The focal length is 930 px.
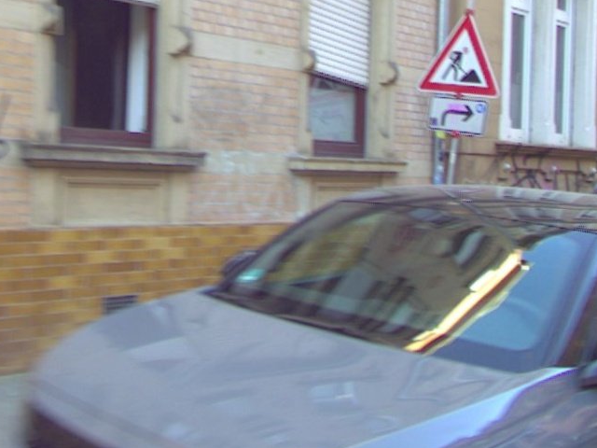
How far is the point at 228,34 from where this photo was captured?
736 centimetres

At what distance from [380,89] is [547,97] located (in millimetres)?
3180

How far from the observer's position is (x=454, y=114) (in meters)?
11.4

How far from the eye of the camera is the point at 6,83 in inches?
225

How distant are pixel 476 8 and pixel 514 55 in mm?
1760

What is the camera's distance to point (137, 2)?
7.24m

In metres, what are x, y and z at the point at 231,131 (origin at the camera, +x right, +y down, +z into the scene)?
(-0.54, -0.72, 7.46)

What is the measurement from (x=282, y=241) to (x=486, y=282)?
1.69 meters

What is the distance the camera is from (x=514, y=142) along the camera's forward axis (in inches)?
421

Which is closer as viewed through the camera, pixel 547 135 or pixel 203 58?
pixel 203 58

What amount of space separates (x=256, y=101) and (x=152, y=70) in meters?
1.03

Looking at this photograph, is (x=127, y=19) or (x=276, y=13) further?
(x=276, y=13)

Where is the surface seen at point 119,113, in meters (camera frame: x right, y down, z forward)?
(-1.43, -0.85, 7.31)

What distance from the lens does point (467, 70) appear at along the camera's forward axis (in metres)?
9.23

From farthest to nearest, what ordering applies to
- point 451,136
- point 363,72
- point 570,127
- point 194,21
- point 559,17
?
point 570,127
point 559,17
point 451,136
point 363,72
point 194,21

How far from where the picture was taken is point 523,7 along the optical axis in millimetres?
11546

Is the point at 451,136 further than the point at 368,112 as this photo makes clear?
Yes

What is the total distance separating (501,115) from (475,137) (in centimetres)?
94

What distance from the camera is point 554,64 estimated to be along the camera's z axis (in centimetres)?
1164

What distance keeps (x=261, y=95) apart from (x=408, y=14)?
236cm

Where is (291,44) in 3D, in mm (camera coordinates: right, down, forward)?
(-73, -1463, 7965)

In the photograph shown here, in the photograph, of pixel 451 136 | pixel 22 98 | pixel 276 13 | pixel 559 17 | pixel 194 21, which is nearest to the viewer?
pixel 22 98

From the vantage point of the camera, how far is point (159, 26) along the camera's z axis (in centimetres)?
696
